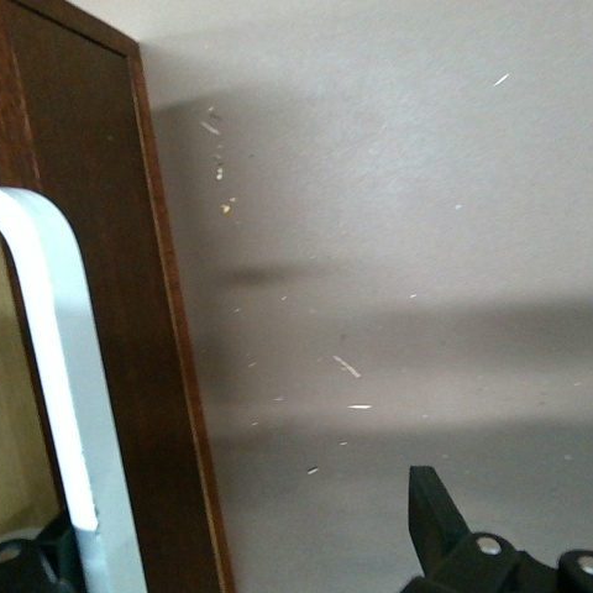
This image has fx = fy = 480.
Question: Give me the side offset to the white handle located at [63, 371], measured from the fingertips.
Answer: My estimate is 0.046 m left.

